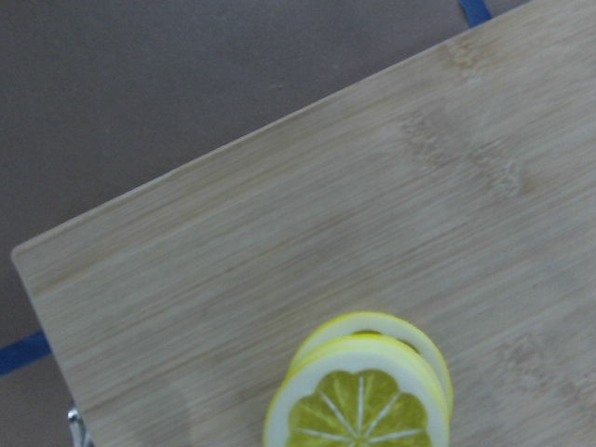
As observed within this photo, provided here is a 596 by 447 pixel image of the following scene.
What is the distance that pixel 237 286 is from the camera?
0.166 metres

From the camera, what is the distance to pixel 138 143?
6.90 inches

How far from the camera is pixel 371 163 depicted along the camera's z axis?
0.555ft

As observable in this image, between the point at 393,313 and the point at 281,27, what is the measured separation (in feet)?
0.407

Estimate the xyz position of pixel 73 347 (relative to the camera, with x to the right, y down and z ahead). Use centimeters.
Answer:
(-8.6, 4.8, 16.3)

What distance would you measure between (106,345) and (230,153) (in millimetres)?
87

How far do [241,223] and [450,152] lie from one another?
0.284ft

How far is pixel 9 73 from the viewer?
0.176 metres

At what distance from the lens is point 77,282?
16.4 cm

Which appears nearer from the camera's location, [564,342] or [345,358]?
[345,358]

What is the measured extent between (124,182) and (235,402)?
0.097 meters

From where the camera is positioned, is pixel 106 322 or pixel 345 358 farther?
pixel 106 322

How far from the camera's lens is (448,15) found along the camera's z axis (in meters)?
0.179

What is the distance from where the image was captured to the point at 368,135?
170mm

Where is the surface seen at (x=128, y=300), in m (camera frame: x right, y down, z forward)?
(-0.065, 0.030, 0.164)

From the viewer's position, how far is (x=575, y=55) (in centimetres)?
17.3

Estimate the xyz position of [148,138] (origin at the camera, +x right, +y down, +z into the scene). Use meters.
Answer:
(-0.061, -0.034, 0.175)

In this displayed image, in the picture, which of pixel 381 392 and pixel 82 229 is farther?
pixel 82 229

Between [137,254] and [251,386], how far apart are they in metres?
0.067

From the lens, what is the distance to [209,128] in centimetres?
17.6

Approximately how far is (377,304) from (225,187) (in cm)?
7.4
